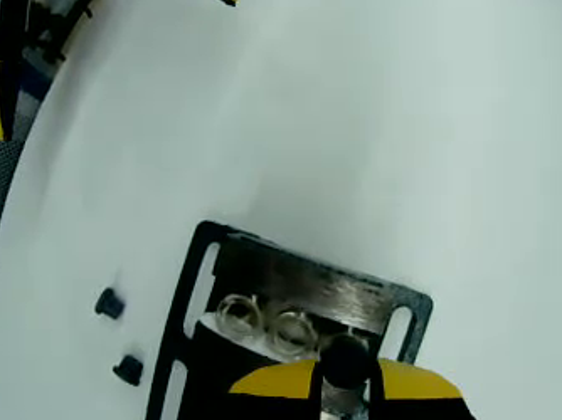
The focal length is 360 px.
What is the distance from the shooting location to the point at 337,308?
14.5 cm

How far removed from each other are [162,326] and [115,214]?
76 millimetres

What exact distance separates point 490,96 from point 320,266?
0.510 ft

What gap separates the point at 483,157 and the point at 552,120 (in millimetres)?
66

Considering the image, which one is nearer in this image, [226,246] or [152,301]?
[226,246]

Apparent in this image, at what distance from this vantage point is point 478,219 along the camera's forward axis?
0.596ft

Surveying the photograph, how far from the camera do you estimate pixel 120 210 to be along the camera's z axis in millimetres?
213

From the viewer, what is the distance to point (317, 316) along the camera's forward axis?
14.4 cm

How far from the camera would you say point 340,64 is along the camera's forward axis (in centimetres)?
20.7

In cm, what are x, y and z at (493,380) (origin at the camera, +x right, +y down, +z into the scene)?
(12.0, 10.4, 16.6)

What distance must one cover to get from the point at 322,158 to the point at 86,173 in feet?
0.529

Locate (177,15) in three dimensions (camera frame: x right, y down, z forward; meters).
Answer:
(-0.083, -0.142, 0.232)

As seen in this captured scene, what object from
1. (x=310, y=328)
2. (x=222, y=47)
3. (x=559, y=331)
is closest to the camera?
(x=310, y=328)

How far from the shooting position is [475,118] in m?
0.190

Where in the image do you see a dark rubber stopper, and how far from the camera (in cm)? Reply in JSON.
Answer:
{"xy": [347, 360], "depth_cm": 11.5}

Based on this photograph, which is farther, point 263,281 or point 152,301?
point 152,301

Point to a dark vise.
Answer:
(190, 321)

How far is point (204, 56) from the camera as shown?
222 millimetres

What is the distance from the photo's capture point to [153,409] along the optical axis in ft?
0.618
